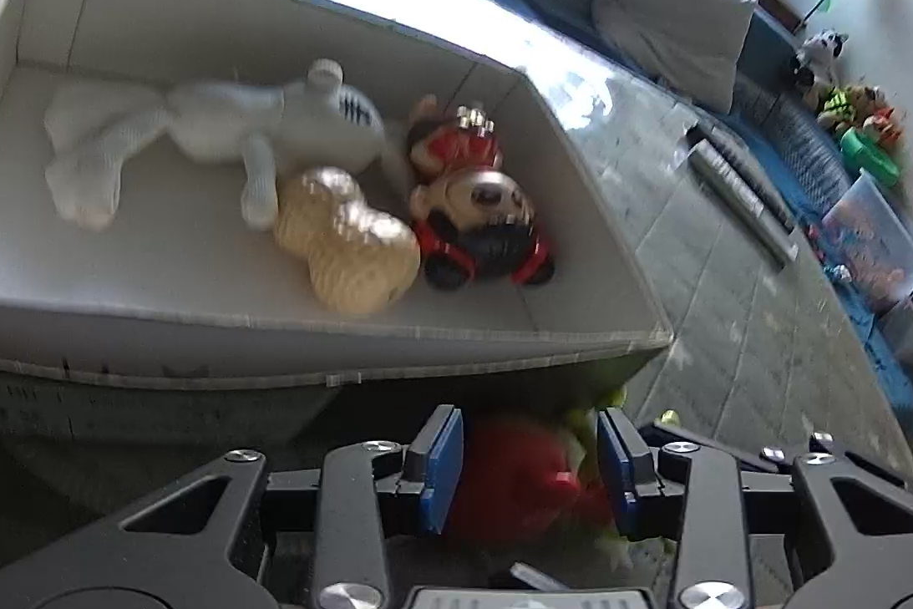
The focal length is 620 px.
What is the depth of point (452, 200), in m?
0.268
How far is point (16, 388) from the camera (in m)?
0.106
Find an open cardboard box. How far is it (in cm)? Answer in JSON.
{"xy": [253, 323], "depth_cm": 14.1}
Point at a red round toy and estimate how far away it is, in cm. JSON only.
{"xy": [516, 478], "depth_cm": 19.6}
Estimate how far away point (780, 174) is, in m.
2.048
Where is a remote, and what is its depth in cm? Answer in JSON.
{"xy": [738, 194], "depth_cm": 61.0}
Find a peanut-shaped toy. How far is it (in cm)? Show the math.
Location: (349, 240)
Edges: (305, 266), (381, 211)
Size in the image = sqrt((381 - 305)**2 + (266 - 211)**2) = 94 px
Actual size ~ 3.7 cm
Depth = focal length * actual size / size in the image = 620 * 3.7 / 94 = 24.4 cm
